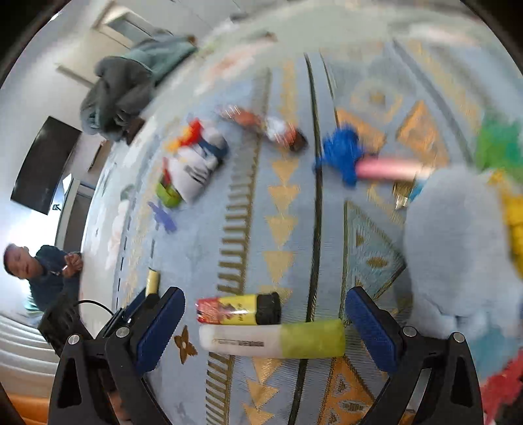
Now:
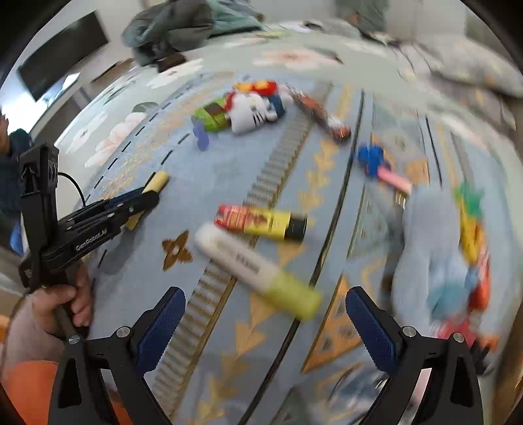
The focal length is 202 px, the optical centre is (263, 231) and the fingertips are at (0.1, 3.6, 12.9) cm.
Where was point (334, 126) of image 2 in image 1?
[276, 136]
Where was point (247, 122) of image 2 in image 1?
[192, 185]
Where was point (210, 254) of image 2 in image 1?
[206, 347]
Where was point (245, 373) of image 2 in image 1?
out of view
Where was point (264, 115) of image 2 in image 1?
[204, 166]
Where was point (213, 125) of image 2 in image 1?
[171, 199]
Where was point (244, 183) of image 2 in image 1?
[212, 264]
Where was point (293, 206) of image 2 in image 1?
[262, 277]
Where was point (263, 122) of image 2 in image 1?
[207, 174]
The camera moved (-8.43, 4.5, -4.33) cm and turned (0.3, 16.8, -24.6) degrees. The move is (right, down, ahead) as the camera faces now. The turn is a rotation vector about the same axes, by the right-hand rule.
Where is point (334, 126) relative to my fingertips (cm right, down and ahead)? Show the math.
In image 1: (276, 136)
Lens distortion: too large to triangulate
Depth ~ 20.4 cm
Right of the camera ~ 8.3 cm
Down from the camera ~ -12.4 cm
From the fingertips = (right, down, depth) - fingertips = (8.3, -12.4, 20.4) - (0.1, 3.6, 12.9) = (8.2, -16.0, 7.5) cm
Would the fingertips close on that exact spot? no
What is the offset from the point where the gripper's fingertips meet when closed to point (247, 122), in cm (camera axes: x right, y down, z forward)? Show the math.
In image 1: (192, 185)
Lens distortion: noticeable, but triangulation still works here
Corrected for the turn = (192, 185) rotated by (-0.3, -16.8, 24.6) degrees = (149, 137)
Disparity in x = 149 - 247 = -98 px
Pixels from centre = 149 - 263 = -114 px
Depth = (focal length * move right - pixels from centre * move ahead) / disparity = (202 * (-8.43) - (-114) * (-4.33)) / (-98) = (-1702.86 - 493.62) / (-98) = -2196.48 / (-98) = 22.4 cm
Right of the camera ~ -2.0 cm
Down from the camera ~ -13.5 cm
From the fingertips = (right, down, depth) - fingertips = (-2.0, -13.5, 22.4) - (0.1, 3.6, 12.9) = (-2.1, -17.1, 9.5) cm
Would the fingertips close on that exact spot? no
